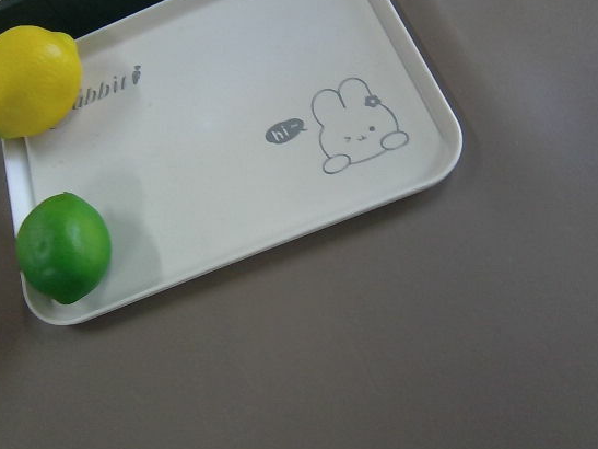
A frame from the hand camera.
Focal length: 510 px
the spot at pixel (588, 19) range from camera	34.5 centimeters
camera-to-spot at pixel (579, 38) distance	34.2 centimeters
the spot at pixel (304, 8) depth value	38.5 centimeters
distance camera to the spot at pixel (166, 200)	35.4 centimeters
